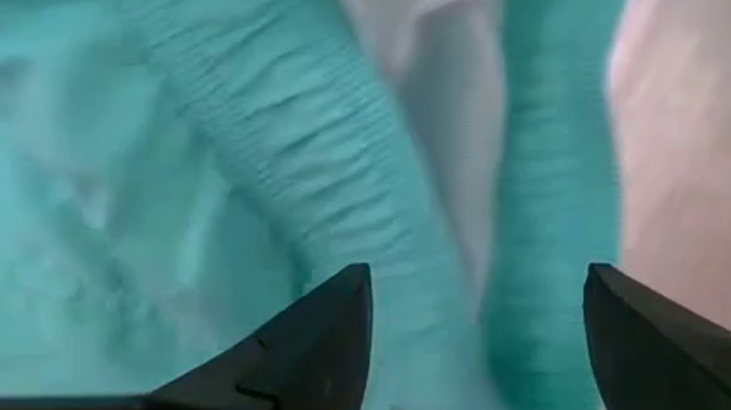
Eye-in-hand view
(1) Would a 5 centimeters advance of the TCP along its approach vector fall short of the cloth at pixel (151, 155)?
Solution: Yes
(2) Which way, and how far, should the hand shift sideways to be centered on the cloth at pixel (151, 155)?
Solution: 9.3 centimeters left
(3) vertical offset of the cloth at pixel (151, 155) from the tool axis in the gripper frame?
Solution: 0.9 centimeters up
